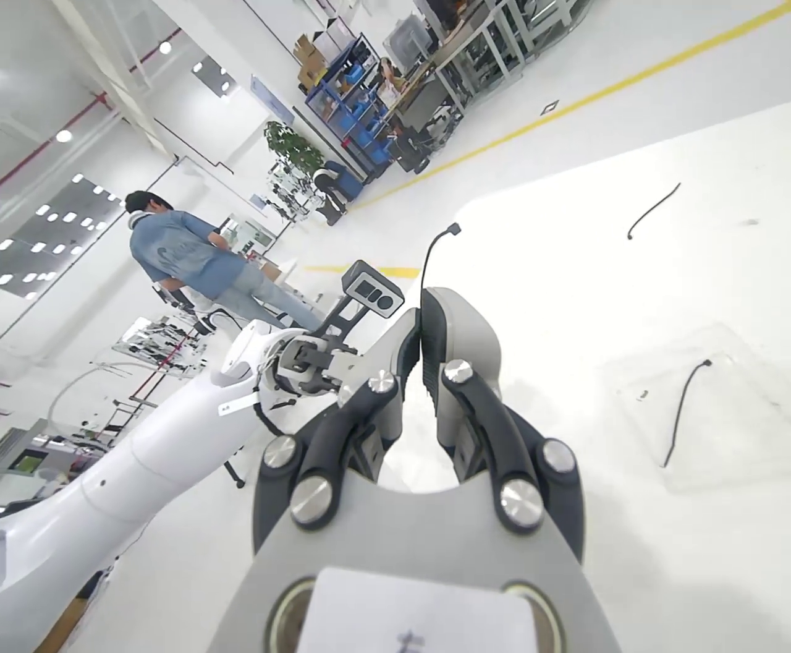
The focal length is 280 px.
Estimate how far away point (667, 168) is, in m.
0.38
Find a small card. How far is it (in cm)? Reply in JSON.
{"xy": [358, 611], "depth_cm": 4.4}
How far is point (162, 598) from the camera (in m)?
1.86
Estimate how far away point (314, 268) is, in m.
4.27
